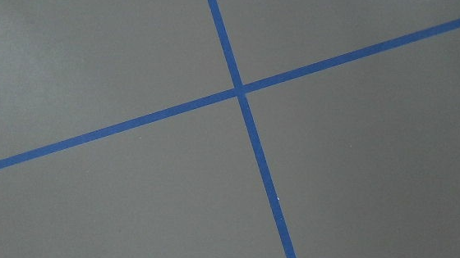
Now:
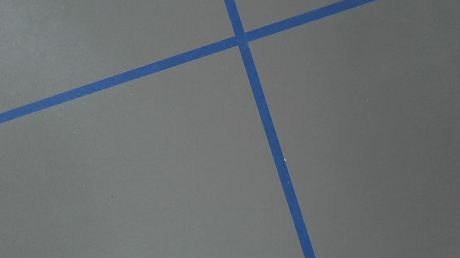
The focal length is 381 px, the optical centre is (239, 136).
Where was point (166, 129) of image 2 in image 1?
[171, 169]
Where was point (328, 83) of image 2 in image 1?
[316, 130]
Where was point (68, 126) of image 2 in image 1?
[82, 166]
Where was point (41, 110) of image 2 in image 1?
[58, 152]
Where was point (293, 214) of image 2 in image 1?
[285, 249]
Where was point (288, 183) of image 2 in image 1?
[281, 220]
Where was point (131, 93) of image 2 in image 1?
[141, 137]
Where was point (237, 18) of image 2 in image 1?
[236, 72]
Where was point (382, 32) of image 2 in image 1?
[363, 86]
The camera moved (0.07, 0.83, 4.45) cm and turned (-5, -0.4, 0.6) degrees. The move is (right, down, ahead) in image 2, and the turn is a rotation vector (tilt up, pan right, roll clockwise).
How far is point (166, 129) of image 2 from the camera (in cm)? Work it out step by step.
Match in image 1: (171, 169)
Lens distortion: small
Without the rotation = (171, 169) rotated by (5, 0.4, -0.6) degrees = (174, 136)
Disparity in x = 174 - 166 = 8 px, too small to triangulate
Depth by eye: about 38.7 cm
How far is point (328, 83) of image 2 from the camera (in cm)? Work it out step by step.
Match in image 1: (316, 130)
Lens distortion: small
Without the rotation = (316, 130) rotated by (5, 0.4, -0.6) degrees = (319, 96)
Disparity in y = 96 - 83 = 13 px
Pixels from centre = 96 - 136 = -40 px
Depth = (focal length * move down - pixels from centre * move ahead) / disparity = (381 * 0.83 - (-40) * 4.45) / 13 = (316.23 - (-178)) / 13 = 494.23 / 13 = 38.0 cm
